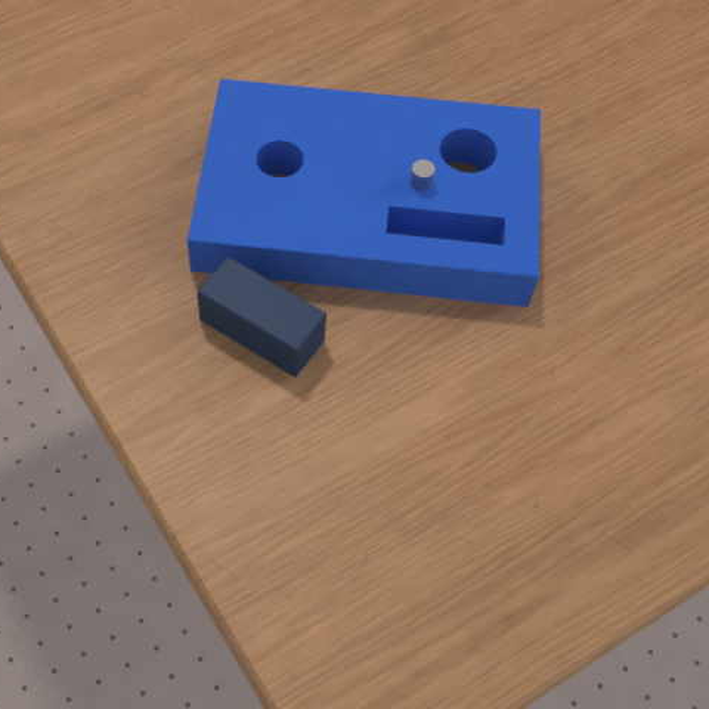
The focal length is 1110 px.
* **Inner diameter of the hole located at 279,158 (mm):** 25
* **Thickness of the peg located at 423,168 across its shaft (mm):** 12
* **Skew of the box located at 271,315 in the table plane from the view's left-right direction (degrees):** 33
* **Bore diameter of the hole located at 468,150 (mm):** 30
